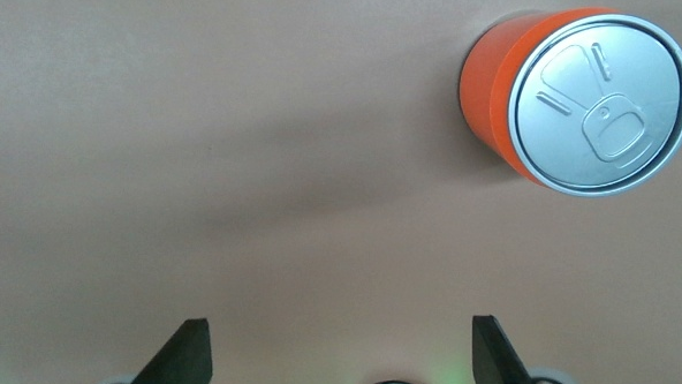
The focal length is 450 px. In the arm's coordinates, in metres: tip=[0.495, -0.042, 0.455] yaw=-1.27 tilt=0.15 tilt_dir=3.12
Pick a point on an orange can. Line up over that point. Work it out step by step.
Orange can: pixel (580, 95)
Going straight down, the gripper lands at: (375, 119)
Offset right in the picture ~ 0.185 m
Offset up in the picture ~ 0.054 m
Picture right, in the arm's axes = (cos(yaw), sin(yaw)) = (cos(-1.27), sin(-1.27)) = (0.296, -0.955)
Picture up, in the arm's axes = (-sin(yaw), cos(yaw)) = (0.955, 0.296)
Move = offset right * picture right + offset up * picture up = 0.185 * (0.296, -0.955) + 0.054 * (0.955, 0.296) = (0.106, -0.161) m
Target = tip + move = (0.495, -0.042) + (0.106, -0.161) = (0.601, -0.203) m
Distance to move = sqrt(0.106**2 + (-0.161)**2) = 0.193 m
Lined up before moving (within 0.02 m)? 0.193 >= 0.02, so no
